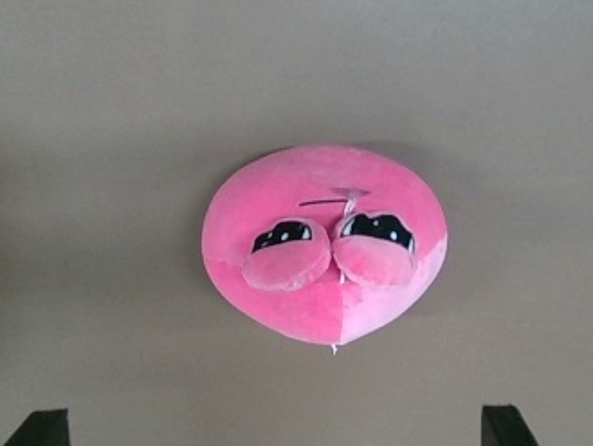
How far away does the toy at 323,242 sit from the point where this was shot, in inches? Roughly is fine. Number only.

17

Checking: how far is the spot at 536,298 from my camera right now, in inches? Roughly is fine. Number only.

25

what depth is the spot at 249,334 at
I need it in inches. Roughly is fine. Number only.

26

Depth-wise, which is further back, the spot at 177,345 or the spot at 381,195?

spot at 177,345

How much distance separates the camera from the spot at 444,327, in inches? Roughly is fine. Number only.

25

